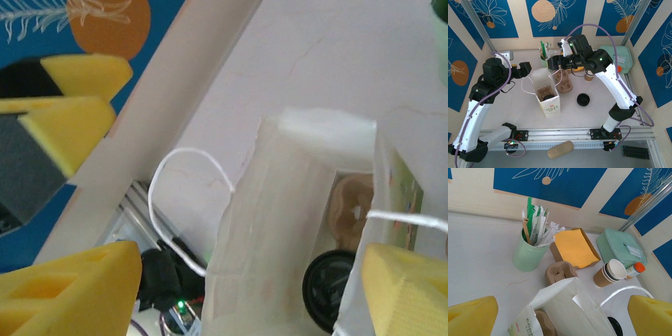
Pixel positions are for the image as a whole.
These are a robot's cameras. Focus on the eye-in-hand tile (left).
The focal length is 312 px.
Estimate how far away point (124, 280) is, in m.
0.084
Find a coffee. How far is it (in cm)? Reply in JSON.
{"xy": [327, 279], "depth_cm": 34.6}
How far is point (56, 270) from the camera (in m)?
0.072
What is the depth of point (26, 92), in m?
0.231
